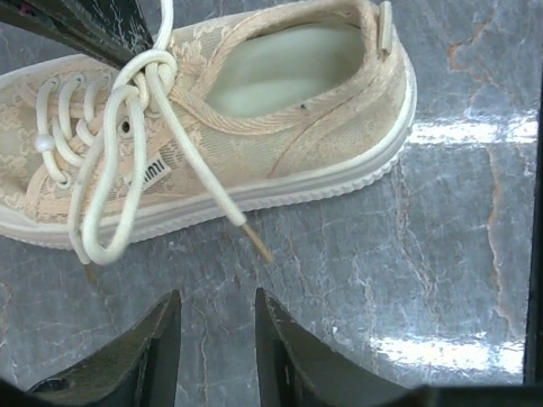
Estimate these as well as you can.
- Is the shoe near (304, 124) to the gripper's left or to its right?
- right
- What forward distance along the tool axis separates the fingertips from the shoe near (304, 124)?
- 5.8 cm
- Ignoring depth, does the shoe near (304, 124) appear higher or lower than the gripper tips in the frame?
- higher
